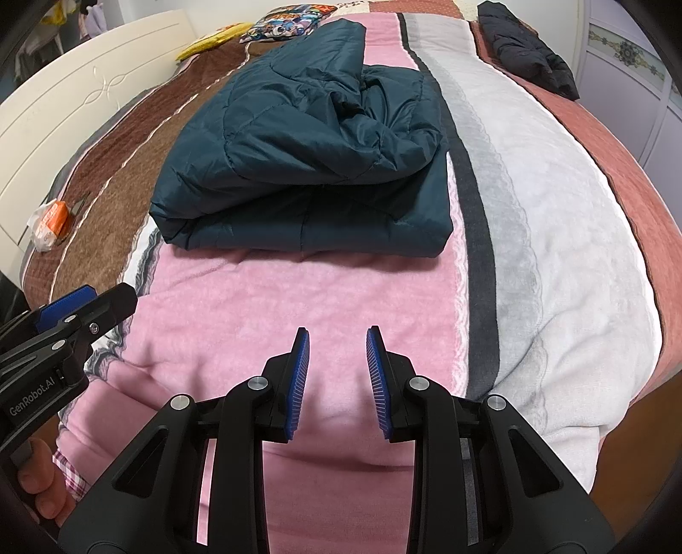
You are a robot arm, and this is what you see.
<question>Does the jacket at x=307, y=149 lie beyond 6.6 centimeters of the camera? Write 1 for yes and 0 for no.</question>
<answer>1</answer>
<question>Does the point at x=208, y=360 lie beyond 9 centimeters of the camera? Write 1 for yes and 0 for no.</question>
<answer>1</answer>
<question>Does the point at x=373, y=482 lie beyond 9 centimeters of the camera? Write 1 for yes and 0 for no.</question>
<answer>1</answer>
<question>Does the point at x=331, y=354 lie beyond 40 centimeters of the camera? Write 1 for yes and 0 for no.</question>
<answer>0</answer>
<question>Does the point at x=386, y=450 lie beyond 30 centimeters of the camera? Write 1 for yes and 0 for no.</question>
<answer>0</answer>
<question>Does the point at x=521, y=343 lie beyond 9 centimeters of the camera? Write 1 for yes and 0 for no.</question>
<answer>1</answer>
